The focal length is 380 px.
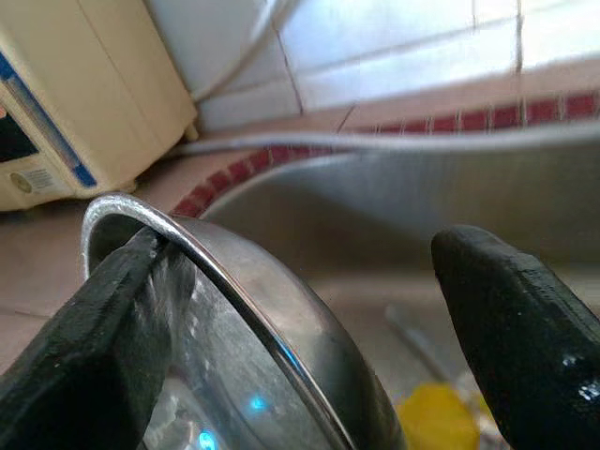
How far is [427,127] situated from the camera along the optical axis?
10.19 inches

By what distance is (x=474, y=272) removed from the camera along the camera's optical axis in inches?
3.04

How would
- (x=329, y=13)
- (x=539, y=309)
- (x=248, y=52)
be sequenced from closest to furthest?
(x=539, y=309) < (x=329, y=13) < (x=248, y=52)

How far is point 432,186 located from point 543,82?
105 millimetres

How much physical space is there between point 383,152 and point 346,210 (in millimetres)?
62

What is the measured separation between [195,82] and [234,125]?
6.0 cm

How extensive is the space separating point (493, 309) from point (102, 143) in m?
0.298

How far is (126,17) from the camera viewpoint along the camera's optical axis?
0.320m

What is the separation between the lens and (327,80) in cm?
34.3

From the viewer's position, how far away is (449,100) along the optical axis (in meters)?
0.283

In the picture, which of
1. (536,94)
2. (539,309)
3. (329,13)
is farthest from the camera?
(329,13)

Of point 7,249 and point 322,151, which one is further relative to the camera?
point 7,249

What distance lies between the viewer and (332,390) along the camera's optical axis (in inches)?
2.63

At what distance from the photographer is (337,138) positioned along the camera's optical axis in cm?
28.0

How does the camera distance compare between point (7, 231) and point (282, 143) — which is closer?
point (282, 143)

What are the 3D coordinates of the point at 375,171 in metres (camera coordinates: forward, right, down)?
(0.273, 0.057, -0.034)

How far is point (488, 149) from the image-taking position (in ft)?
0.751

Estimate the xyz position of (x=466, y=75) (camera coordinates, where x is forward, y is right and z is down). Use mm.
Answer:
(297, 136, -115)

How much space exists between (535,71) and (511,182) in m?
0.100

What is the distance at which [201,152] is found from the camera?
0.369 metres

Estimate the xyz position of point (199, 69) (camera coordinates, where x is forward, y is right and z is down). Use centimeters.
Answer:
(38.7, -10.2, -15.4)

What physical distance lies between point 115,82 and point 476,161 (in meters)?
0.280
